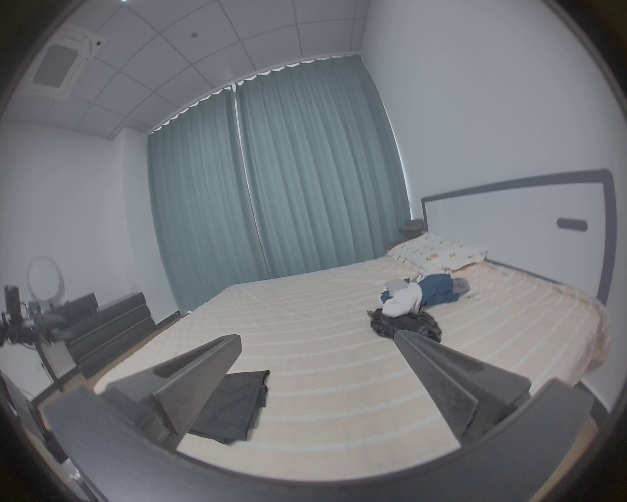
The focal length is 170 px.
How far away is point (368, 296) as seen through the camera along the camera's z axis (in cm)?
83.8

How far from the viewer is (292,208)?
1.789m

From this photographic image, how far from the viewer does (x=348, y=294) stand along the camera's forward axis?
920mm

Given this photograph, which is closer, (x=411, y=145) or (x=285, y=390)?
(x=285, y=390)

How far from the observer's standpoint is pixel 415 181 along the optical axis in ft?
4.765

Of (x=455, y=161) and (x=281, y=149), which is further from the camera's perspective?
(x=281, y=149)

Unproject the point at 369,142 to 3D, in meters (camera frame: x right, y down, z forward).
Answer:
(0.609, -1.173, 1.610)

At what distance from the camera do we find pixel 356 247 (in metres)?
1.820

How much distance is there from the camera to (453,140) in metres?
0.787

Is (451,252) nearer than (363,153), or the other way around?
(451,252)

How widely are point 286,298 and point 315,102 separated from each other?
6.734 feet

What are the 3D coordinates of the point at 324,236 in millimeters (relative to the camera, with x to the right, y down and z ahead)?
(119, -153, 1820)

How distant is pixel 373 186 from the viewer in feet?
5.588

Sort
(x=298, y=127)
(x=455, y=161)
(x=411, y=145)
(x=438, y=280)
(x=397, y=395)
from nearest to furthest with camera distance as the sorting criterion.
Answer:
(x=397, y=395)
(x=438, y=280)
(x=455, y=161)
(x=411, y=145)
(x=298, y=127)

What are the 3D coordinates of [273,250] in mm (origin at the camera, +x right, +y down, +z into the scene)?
(-443, -5, 1880)

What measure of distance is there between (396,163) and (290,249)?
1.508m

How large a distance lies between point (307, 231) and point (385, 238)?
883 millimetres

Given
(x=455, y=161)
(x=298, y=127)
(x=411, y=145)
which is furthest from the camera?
(x=298, y=127)

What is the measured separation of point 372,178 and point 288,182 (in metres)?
0.900

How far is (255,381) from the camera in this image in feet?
1.342

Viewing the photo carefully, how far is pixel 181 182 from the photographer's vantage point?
1.796m

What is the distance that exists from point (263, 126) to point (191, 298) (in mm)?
2456

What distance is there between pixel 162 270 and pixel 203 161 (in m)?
1.634
